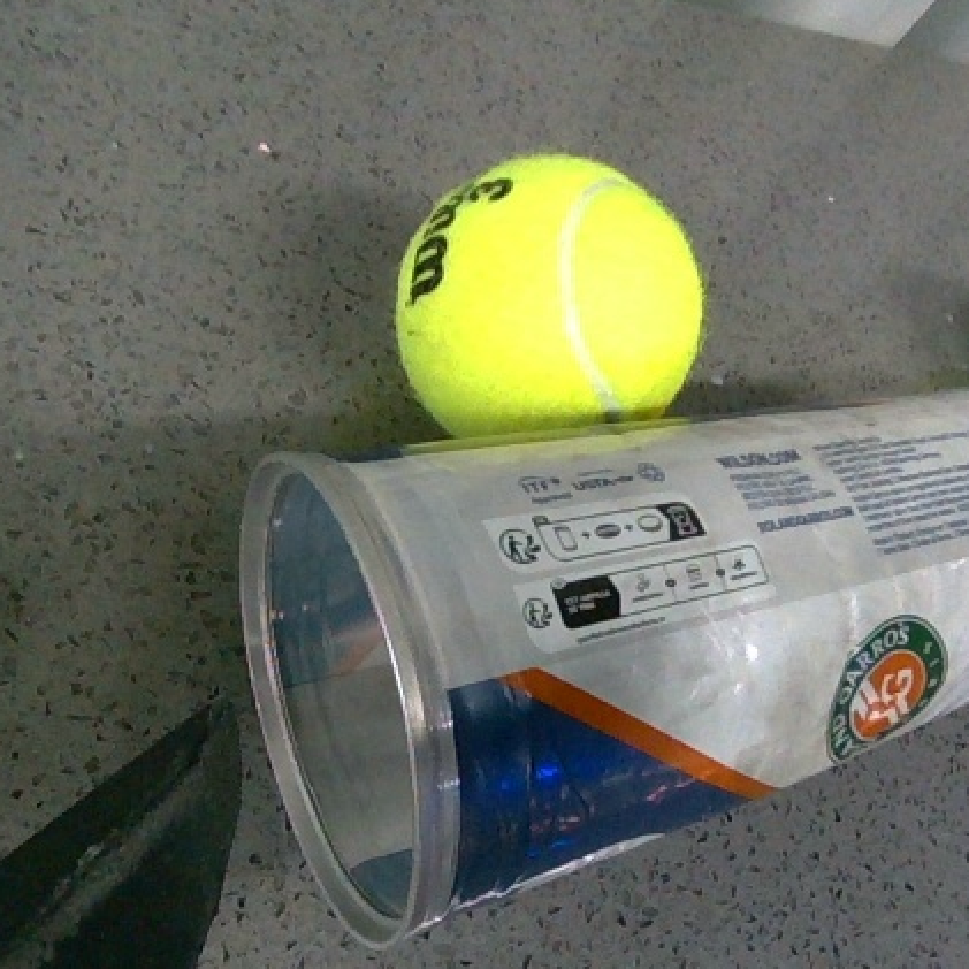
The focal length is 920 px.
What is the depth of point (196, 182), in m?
0.23
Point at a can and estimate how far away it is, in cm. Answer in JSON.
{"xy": [537, 652], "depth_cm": 12.5}
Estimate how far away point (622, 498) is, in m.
0.15
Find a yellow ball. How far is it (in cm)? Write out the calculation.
Location: (548, 284)
Endpoints: (396, 307), (699, 275)
Apparent size = √((699 - 396)² + (307 - 275)²) = 305 px
True size ≈ 6.5 cm
Distance from the camera = focal length × true size / apparent size = 920 × 6.5 / 305 = 19.6 cm
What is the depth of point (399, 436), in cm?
21.8
